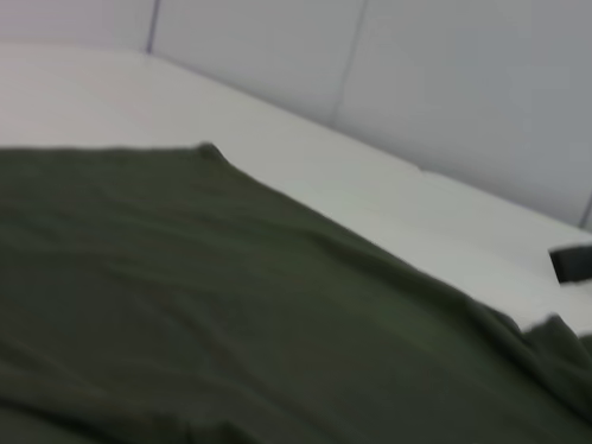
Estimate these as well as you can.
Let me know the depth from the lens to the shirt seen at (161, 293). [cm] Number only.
47
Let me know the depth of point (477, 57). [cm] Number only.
97
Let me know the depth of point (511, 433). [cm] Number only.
41
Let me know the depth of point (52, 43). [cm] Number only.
114
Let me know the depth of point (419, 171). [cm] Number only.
97
